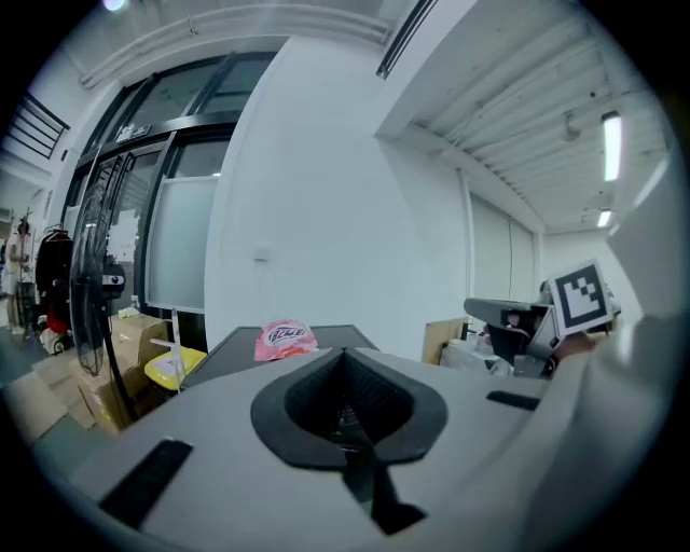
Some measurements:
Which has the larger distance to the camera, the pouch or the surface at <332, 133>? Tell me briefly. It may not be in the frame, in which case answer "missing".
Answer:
My answer is the surface at <332, 133>.
